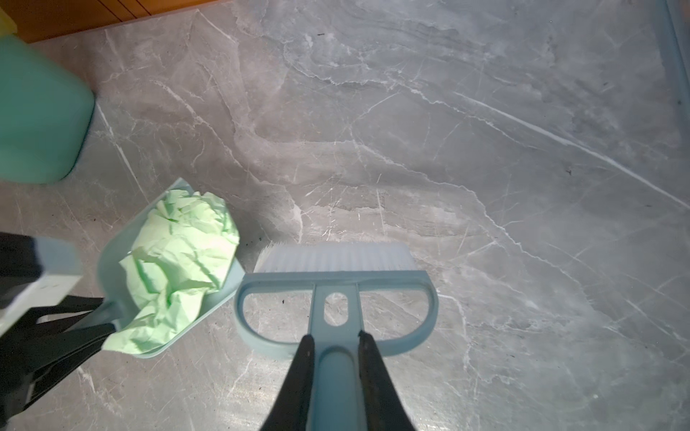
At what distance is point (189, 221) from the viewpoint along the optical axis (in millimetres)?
236

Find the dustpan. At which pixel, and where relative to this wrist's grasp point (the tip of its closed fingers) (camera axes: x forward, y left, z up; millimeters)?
[220,295], offset (139, 111, -28)

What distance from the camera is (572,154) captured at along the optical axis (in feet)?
0.786

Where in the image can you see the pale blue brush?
(336, 257)

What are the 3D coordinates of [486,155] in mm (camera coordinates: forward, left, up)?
(258, -159, 52)

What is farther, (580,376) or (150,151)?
(150,151)

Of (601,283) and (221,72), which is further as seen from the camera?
(221,72)

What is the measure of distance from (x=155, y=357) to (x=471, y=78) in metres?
0.492

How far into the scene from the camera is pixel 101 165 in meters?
0.390

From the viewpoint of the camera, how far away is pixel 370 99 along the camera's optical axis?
0.996 ft

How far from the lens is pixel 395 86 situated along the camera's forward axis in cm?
29.9

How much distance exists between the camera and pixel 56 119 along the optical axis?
371 millimetres

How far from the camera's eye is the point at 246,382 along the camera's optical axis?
269mm

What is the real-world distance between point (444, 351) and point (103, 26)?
2.640ft

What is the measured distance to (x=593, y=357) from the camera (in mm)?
206

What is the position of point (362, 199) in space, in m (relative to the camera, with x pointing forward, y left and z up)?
(0.280, -0.029, 0.009)

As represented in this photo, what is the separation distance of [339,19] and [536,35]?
239 millimetres

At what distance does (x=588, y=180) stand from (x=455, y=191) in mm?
119

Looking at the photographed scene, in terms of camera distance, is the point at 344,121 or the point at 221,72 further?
the point at 221,72
